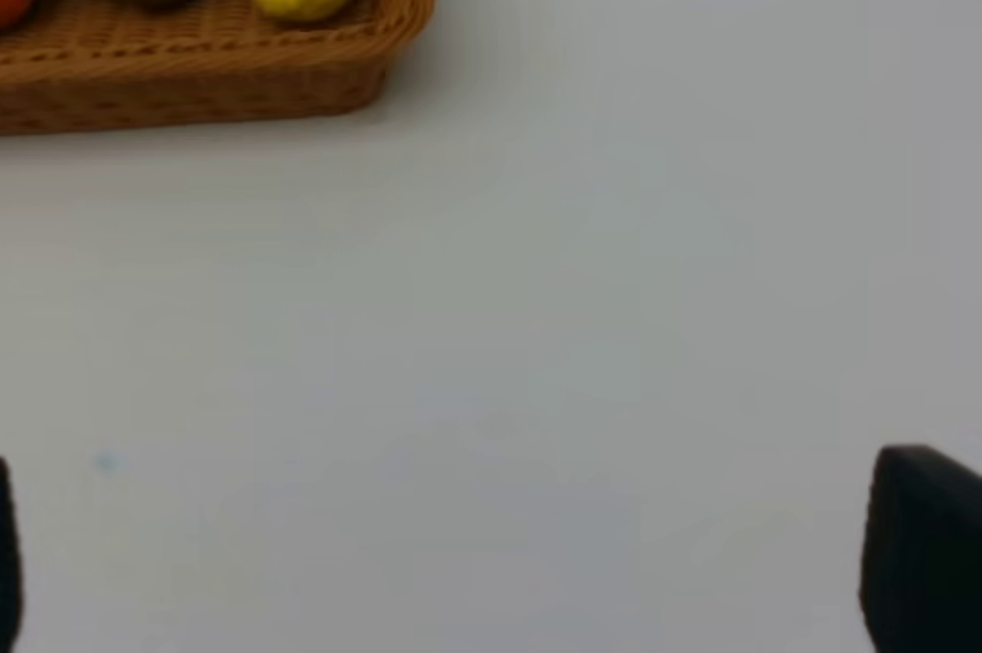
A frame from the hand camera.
(1) Give the lateral move that would center the gripper on the orange-tan basket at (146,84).
Solution: 13.0 centimetres to the left
(2) Checking: how far is the orange-tan basket from my camera right now?
Solution: 51.4 centimetres
